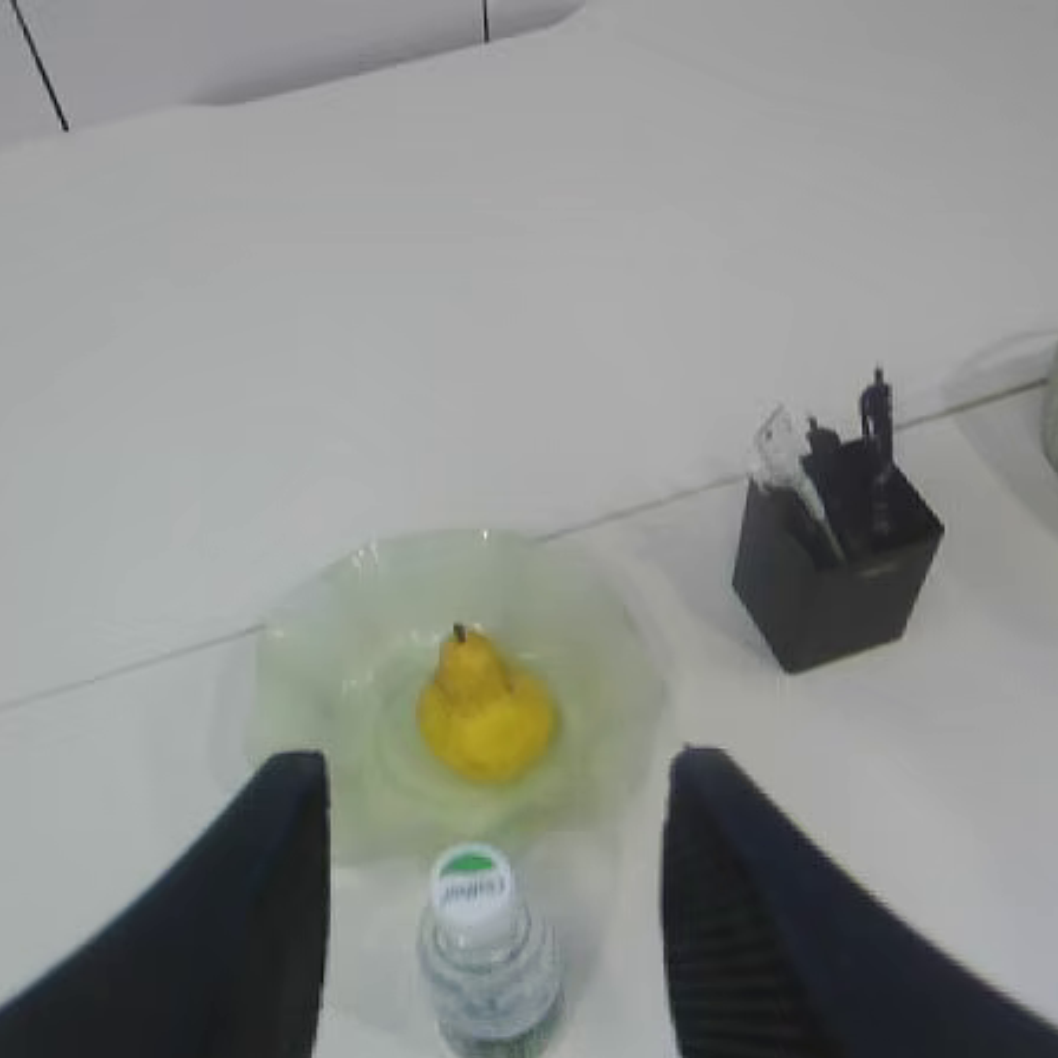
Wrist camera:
Where would the black pen holder located at (x=820, y=608) land, bottom or top, once the image is given a quarter-turn counterclockwise?
(A) bottom
(B) top
B

Would the bottle cap located at (x=475, y=898) overhang the gripper more than the yellow pear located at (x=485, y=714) does?
(A) yes
(B) no
B

Does the black pen holder located at (x=820, y=608) come after or before the image centre in a left-to-right scan?
(A) after
(B) before
A

In a largest-first ranking, would it be wrong to place the yellow pear ahead of the bottle cap located at (x=475, y=898)?
(A) no
(B) yes
A

